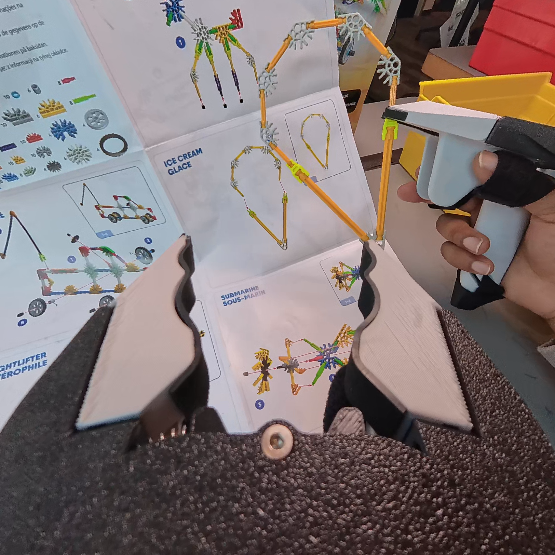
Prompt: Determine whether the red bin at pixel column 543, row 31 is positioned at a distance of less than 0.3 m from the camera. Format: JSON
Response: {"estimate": false}

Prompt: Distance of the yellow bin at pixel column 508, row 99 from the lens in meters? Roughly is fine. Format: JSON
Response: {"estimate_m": 0.36}

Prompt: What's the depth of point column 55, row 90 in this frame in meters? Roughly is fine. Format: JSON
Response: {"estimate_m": 0.18}

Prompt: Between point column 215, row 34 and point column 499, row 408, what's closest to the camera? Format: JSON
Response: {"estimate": "point column 499, row 408"}

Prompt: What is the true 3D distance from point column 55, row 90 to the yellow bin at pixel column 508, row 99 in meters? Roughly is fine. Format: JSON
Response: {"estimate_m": 0.51}

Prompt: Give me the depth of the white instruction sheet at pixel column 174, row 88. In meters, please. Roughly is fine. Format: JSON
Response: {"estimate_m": 0.21}

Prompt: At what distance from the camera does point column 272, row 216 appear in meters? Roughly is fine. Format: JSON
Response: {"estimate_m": 0.27}

